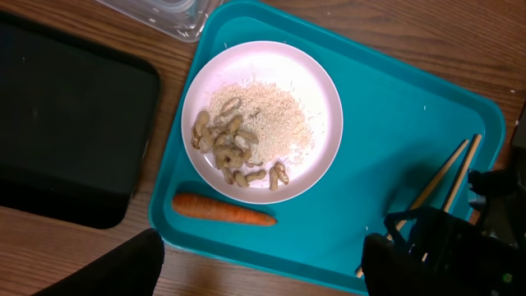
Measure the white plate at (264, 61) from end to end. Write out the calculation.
Actual size ≈ 18.5 cm
Edge pixels: (205, 179), (319, 65)
Size in the image = √((319 − 205)² + (179 − 65)²) = 161 px
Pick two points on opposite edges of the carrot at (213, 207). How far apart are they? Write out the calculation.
Actual size ≈ 12.0 cm
Edge pixels: (172, 202), (271, 216)
Size in the image = √((271 − 172)² + (216 − 202)²) = 100 px
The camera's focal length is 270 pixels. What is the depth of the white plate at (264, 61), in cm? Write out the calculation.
Depth = focal length × actual size ÷ size in the image = 270 × 18.5 ÷ 161 = 31.0 cm
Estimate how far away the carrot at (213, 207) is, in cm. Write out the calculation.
Depth = focal length × actual size ÷ size in the image = 270 × 12.0 ÷ 100 = 32.4 cm
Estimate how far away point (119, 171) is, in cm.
31.3
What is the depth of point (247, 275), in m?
0.357
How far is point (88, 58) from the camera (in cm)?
29.0
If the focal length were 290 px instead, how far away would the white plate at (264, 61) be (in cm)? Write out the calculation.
Depth = focal length × actual size ÷ size in the image = 290 × 18.5 ÷ 161 = 33.3 cm
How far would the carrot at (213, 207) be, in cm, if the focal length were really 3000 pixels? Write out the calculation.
Depth = focal length × actual size ÷ size in the image = 3000 × 12.0 ÷ 100 = 360.0 cm
